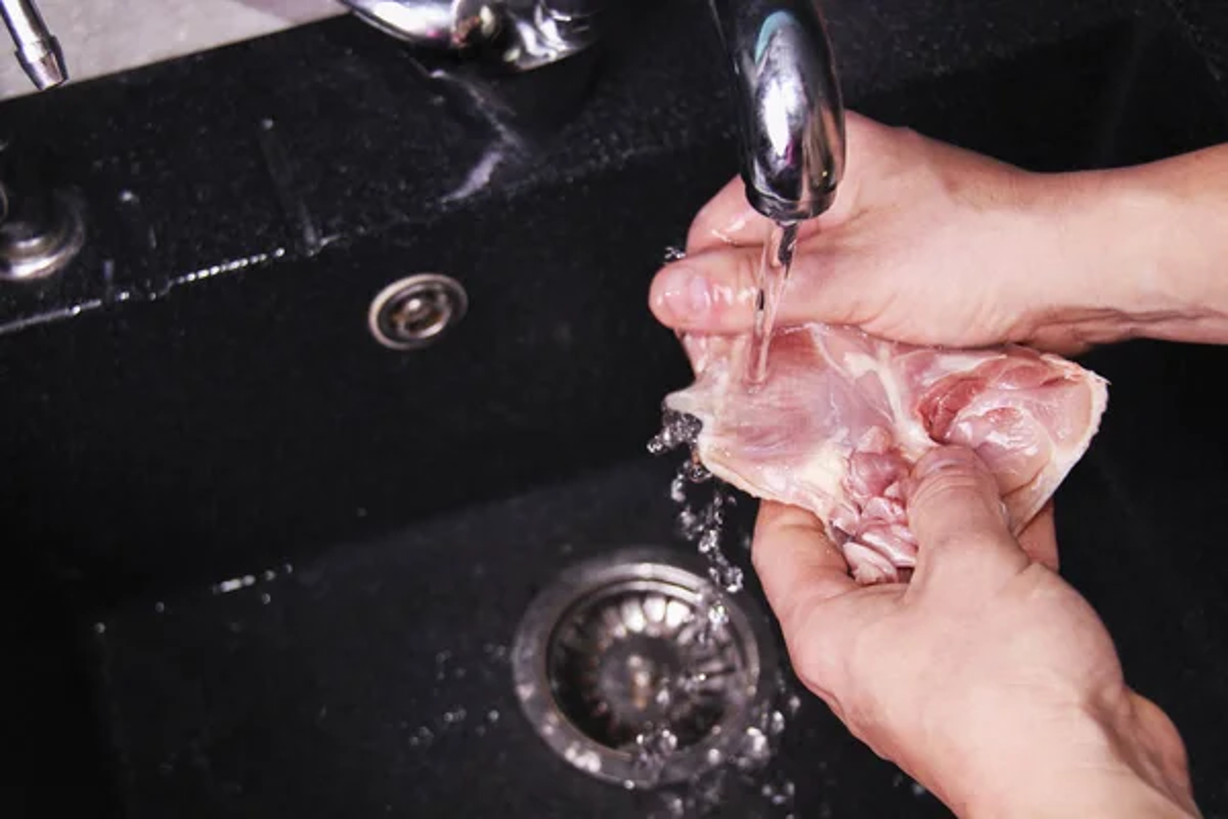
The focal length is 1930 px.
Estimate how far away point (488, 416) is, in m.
0.814
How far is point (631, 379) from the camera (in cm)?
82.6
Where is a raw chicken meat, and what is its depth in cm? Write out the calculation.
Pixel: (883, 426)
Edges: (666, 406), (1095, 430)
Size in pixels = √((1095 - 666)² + (430 - 406)²) = 430 px
Physical size ≈ 16.0 cm
Depth = focal length · physical size / size in pixels = 1930 · 16.0 / 430 = 71.8 cm
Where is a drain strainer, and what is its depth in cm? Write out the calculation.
Pixel: (641, 668)
Edges: (514, 650), (768, 686)
Size in pixels = √((768 - 514)² + (686 - 650)²) = 257 px
Physical size ≈ 11.2 cm
Depth = focal length · physical size / size in pixels = 1930 · 11.2 / 257 = 84.1 cm
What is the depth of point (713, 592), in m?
0.854
